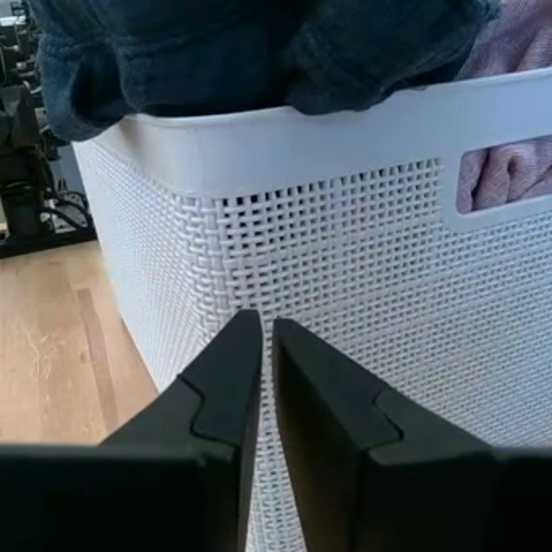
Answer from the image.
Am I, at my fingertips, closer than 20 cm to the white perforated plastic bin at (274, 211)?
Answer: yes
